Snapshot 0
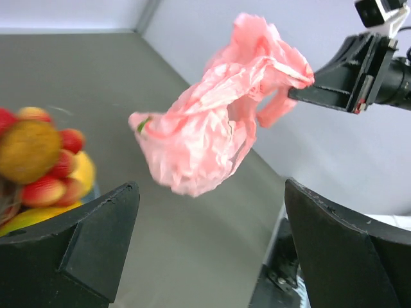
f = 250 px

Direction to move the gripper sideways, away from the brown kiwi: right.
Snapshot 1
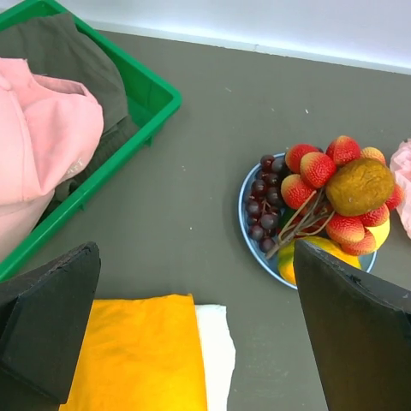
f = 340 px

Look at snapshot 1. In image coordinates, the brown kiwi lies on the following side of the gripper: right.
